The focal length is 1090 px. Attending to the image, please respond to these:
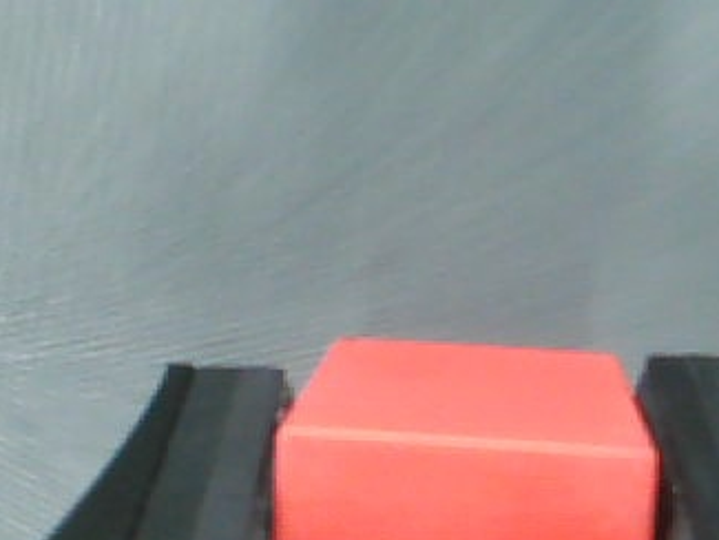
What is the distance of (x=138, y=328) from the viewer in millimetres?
165

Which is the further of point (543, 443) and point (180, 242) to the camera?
point (180, 242)

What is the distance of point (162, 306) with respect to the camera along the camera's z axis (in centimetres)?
16.4

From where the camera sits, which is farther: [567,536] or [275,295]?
[275,295]

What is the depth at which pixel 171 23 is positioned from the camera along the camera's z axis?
0.164 metres

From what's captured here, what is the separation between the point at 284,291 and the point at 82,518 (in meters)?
0.072

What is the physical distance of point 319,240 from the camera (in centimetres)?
16.2

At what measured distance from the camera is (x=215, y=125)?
161 millimetres

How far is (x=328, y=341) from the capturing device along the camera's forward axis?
162mm

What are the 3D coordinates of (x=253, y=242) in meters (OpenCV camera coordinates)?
(-0.015, -0.004, 0.162)

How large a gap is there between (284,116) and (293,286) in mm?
25

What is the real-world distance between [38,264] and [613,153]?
0.086 meters

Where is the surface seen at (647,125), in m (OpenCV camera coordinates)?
(0.042, -0.021, 0.157)

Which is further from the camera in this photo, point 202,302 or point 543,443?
point 202,302

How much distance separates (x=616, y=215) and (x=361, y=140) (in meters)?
0.039

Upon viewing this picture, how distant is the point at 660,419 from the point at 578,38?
0.072 m

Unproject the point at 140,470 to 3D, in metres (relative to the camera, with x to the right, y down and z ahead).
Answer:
(-0.019, 0.017, 0.099)

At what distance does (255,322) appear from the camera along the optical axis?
163 mm

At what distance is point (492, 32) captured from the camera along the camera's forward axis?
0.155 metres

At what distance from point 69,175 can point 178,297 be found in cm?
2.4

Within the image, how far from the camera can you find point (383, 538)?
0.101 metres
